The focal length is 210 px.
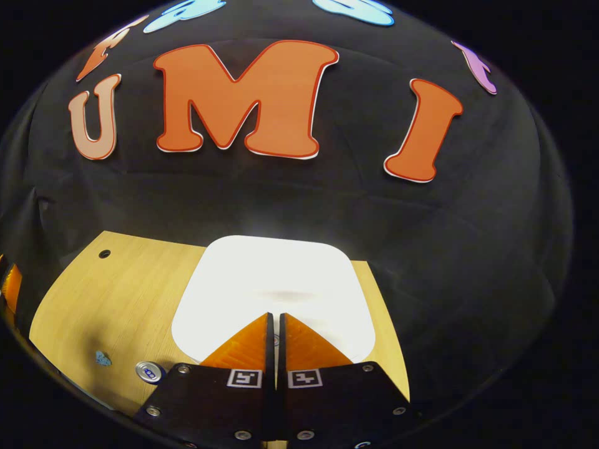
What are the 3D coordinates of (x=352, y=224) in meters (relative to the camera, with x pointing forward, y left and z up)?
(0.513, -0.140, 0.000)

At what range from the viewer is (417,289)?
629mm

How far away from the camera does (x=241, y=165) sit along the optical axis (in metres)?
0.376

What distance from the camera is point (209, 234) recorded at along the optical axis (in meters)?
0.533

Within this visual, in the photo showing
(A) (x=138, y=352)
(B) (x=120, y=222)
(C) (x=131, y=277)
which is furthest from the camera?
(B) (x=120, y=222)

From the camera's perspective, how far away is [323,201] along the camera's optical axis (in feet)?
1.485

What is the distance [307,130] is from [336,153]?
0.077m

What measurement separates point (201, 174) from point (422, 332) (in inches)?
38.99

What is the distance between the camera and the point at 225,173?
0.388 meters

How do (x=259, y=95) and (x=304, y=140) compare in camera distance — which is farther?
(x=304, y=140)

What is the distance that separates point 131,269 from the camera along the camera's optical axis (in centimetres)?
41.6

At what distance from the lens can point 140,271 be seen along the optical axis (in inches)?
16.58

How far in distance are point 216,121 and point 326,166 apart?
23.4 centimetres

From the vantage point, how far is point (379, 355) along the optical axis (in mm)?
370

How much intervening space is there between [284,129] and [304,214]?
233mm

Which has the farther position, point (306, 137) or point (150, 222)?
point (150, 222)

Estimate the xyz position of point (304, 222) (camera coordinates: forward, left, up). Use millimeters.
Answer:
(499, -14, 6)

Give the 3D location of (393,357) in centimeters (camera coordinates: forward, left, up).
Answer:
(36.1, -25.7, -37.3)

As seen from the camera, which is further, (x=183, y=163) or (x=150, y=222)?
(x=150, y=222)

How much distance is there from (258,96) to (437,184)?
0.461 meters

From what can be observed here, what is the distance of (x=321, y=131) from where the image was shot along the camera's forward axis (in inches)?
13.07

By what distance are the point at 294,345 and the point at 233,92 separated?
1.277 feet

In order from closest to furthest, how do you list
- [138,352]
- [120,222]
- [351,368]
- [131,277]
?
[351,368] < [138,352] < [131,277] < [120,222]
